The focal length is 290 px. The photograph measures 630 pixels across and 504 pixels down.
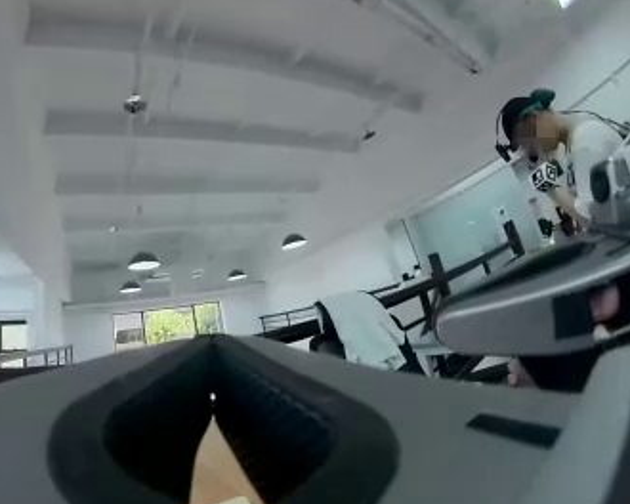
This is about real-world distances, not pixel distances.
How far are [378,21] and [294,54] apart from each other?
1.068 m

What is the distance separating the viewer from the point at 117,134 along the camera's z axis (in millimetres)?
2833

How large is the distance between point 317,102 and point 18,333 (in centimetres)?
629.6

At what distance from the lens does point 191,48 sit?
86.29 inches

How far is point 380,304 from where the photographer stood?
1.440 m

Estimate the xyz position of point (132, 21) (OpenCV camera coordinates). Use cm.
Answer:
(-148.3, -205.5, 166.2)

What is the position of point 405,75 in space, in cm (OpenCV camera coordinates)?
(152.8, -253.4, 399.9)

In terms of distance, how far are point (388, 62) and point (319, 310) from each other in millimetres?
3729

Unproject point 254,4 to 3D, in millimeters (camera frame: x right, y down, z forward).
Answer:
(-386, -2281, 2048)

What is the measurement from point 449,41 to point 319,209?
165.36 inches

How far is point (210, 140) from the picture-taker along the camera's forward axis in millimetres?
3756

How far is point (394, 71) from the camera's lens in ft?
12.583

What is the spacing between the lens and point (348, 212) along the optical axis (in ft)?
20.159

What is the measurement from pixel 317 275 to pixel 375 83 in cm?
402.8

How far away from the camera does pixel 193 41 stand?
215.9 cm

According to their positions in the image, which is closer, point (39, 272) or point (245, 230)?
point (39, 272)

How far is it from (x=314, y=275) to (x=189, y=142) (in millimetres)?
4005

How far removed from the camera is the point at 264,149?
183.48 inches

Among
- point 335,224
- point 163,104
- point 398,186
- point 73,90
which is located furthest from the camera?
point 335,224

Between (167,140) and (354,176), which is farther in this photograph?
(354,176)

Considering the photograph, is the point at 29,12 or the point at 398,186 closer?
the point at 29,12

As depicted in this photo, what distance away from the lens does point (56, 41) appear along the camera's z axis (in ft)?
4.308

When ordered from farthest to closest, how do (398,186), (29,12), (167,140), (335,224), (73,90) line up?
1. (335,224)
2. (398,186)
3. (167,140)
4. (73,90)
5. (29,12)
